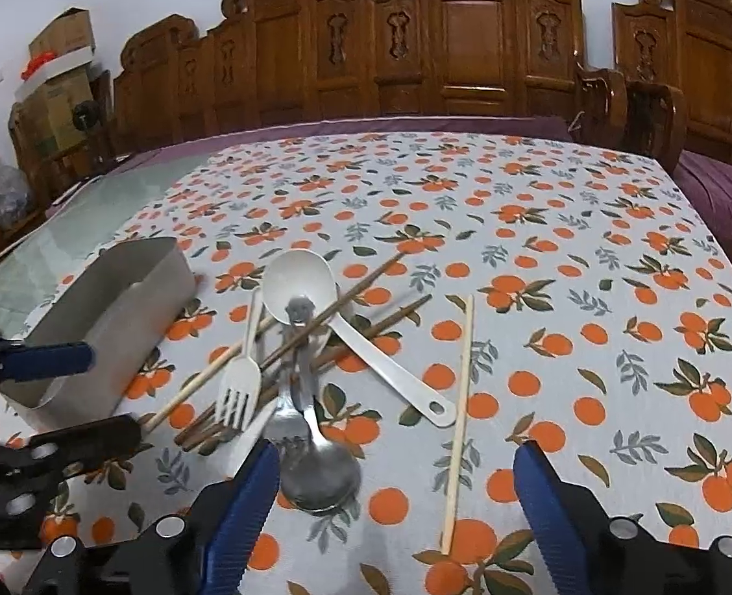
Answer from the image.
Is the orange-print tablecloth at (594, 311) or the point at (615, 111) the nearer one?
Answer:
The orange-print tablecloth at (594, 311).
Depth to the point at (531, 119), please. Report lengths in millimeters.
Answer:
~1067 mm.
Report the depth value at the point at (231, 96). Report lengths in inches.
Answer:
~57 in.
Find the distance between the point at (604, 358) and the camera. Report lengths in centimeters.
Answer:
~24 cm.
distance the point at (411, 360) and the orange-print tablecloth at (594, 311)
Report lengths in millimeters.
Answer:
~150 mm.
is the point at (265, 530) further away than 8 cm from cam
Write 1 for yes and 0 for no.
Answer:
1
